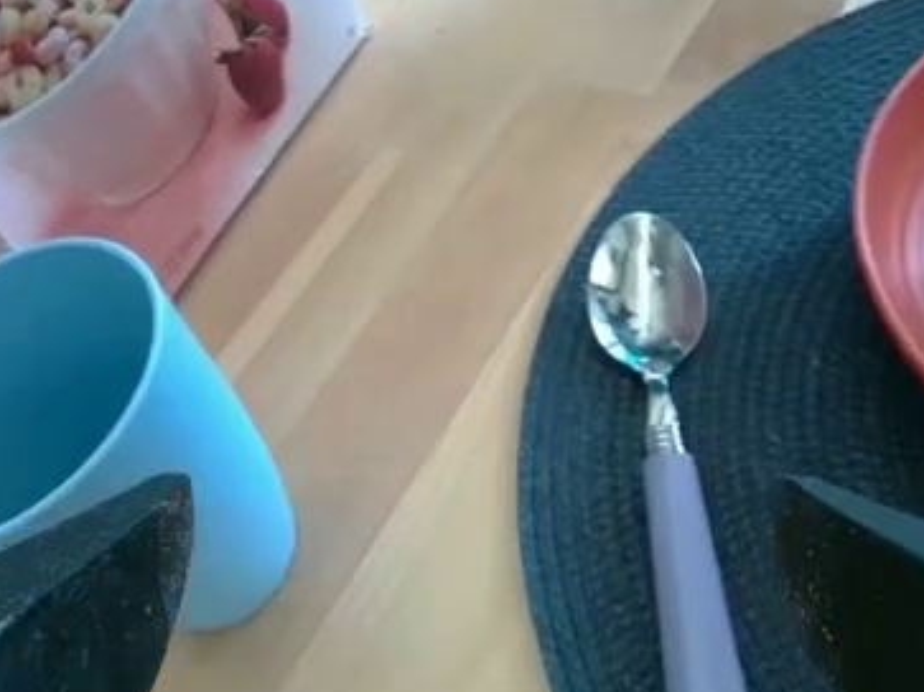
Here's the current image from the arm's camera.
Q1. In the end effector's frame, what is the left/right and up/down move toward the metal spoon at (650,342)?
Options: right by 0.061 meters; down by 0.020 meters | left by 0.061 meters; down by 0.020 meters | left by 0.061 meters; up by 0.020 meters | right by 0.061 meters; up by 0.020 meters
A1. right by 0.061 meters; down by 0.020 meters

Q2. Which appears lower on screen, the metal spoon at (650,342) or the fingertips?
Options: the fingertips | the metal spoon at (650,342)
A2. the fingertips

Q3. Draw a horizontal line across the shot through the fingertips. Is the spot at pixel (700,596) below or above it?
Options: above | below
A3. below

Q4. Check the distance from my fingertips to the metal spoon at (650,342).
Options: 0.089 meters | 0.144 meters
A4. 0.144 meters

